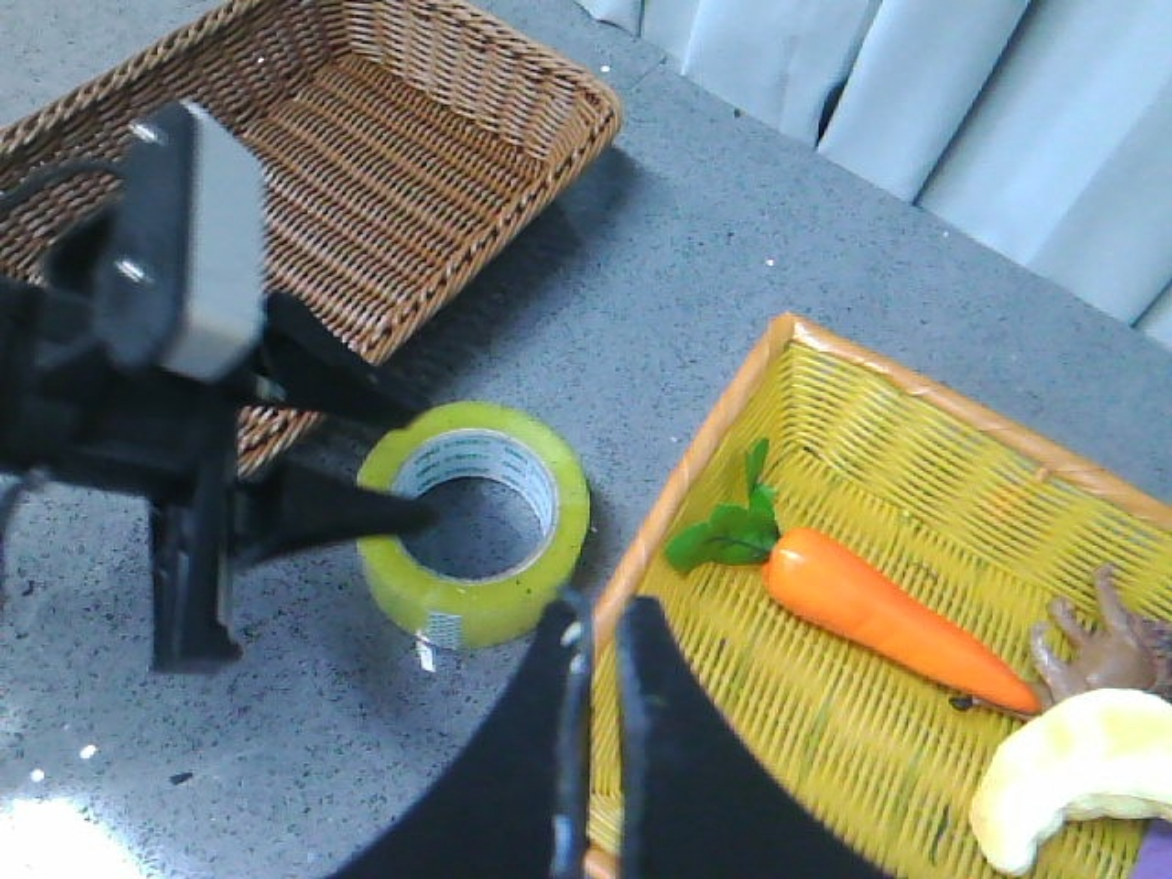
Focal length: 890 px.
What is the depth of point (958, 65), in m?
0.537
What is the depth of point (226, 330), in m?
0.221
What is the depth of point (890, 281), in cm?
58.7
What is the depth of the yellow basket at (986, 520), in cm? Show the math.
Physical size ≈ 20.2 cm
Opposite edges: (628, 549), (991, 752)
Apparent size = √((991 - 628)² + (752 - 549)²) = 416 px
Distance = focal length × physical size / apparent size = 890 × 20.2 / 416 = 43.2 cm
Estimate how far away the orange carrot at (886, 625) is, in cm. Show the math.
Physical size ≈ 13.4 cm
Opposite edges: (772, 549), (1016, 711)
Apparent size = √((1016 - 772)² + (711 - 549)²) = 293 px
Distance = focal length × physical size / apparent size = 890 × 13.4 / 293 = 40.7 cm
